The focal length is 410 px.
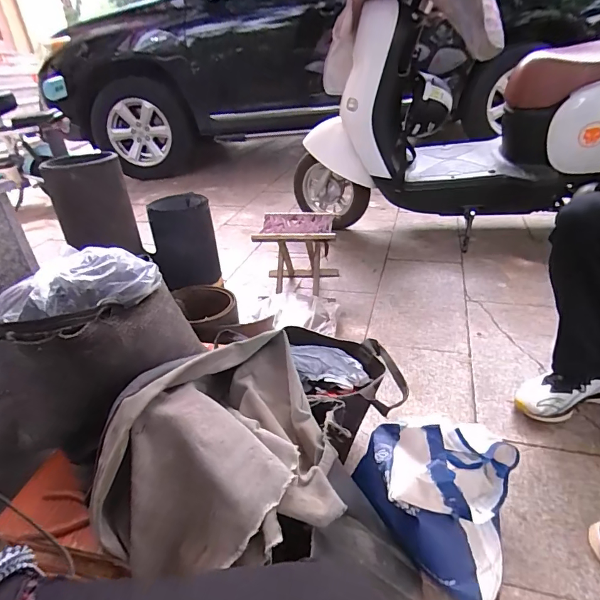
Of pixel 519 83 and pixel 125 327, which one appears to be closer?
pixel 125 327

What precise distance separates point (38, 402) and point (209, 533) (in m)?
0.337

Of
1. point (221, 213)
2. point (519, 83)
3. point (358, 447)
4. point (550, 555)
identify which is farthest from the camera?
point (221, 213)

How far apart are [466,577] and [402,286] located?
92.9cm

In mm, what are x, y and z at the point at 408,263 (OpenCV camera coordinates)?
(413, -140, 1565)

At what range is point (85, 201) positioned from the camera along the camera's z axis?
0.889 meters

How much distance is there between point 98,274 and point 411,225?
1.613 meters

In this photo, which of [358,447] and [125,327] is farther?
[358,447]

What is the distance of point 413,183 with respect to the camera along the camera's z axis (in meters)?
1.595

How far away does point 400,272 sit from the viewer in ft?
4.931

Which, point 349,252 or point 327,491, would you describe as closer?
point 327,491

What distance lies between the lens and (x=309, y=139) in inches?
71.46

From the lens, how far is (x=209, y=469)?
0.514 metres

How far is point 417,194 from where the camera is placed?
1.594m

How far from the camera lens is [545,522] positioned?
694mm

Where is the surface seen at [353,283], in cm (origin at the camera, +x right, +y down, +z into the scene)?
(19.2, -5.7, 147.2)

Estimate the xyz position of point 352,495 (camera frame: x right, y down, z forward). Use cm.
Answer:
(7.3, 27.1, 56.9)

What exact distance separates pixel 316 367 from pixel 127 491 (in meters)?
0.416

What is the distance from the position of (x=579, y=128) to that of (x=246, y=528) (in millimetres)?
1380

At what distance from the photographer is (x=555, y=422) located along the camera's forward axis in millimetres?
846

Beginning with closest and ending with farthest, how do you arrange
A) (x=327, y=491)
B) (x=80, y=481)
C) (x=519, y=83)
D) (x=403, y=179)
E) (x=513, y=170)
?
(x=327, y=491) → (x=80, y=481) → (x=519, y=83) → (x=513, y=170) → (x=403, y=179)

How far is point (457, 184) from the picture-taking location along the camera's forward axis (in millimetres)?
1528

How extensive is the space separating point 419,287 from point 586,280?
2.148 ft
